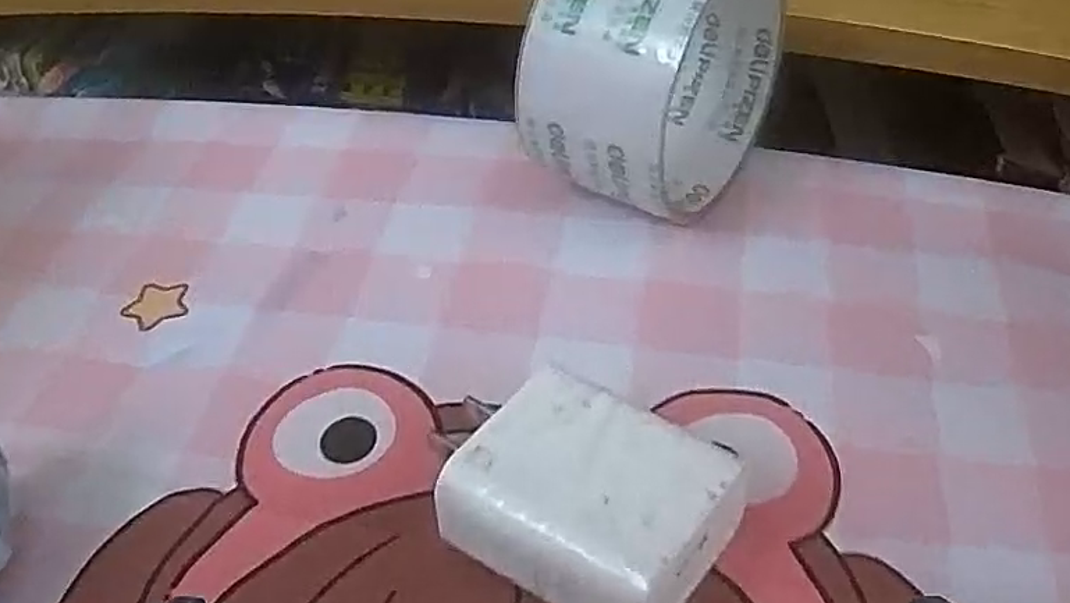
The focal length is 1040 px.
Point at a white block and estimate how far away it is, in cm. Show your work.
Position in the image: (582, 497)
Opposite edges: (476, 432), (709, 569)
Span in the image = √((709 − 476)² + (569 − 432)²) = 270 px
Real span ≈ 5.4 cm
Depth = focal length × real span ÷ span in the image = 1040 × 5.4 ÷ 270 = 20.8 cm
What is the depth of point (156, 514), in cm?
23.0
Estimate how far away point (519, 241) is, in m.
0.299
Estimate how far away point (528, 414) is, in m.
0.215
